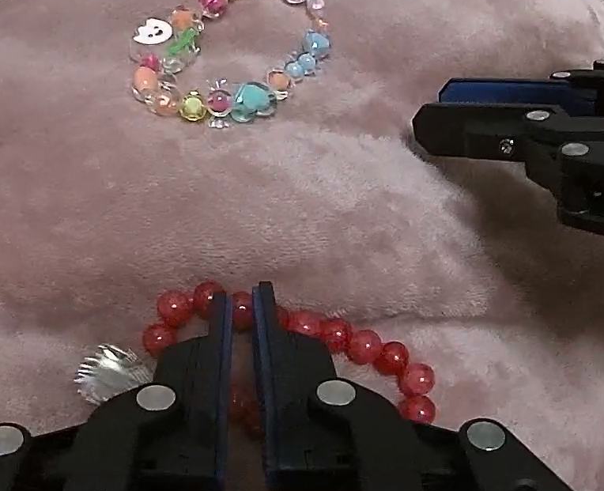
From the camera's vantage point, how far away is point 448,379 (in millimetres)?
140

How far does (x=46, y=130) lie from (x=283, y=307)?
0.093 m

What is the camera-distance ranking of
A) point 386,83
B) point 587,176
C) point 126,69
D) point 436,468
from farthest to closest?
point 386,83
point 126,69
point 587,176
point 436,468

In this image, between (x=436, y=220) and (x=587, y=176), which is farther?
(x=436, y=220)

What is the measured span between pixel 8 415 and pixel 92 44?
128 mm

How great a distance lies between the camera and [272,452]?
7.4cm

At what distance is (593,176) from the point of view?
3.72 inches

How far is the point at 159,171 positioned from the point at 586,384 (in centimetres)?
16.4

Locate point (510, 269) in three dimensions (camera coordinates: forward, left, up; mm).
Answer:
(155, -71, -10)

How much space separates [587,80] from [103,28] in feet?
0.590

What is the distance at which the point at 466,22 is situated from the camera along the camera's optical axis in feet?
0.627

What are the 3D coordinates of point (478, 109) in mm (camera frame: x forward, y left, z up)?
(143, -57, 41)

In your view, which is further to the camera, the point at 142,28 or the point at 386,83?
the point at 386,83

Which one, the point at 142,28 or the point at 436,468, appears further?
the point at 142,28

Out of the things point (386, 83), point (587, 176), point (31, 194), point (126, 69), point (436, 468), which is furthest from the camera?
point (386, 83)

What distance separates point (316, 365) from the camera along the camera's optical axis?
0.094m

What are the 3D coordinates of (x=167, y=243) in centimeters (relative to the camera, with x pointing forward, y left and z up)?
(13.5, 3.8, 0.0)

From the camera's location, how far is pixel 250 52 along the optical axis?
6.56 inches

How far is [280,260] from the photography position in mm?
141

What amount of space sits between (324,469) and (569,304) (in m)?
0.127

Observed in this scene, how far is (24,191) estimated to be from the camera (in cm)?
12.8

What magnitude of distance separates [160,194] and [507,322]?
118mm

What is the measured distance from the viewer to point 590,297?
0.523ft
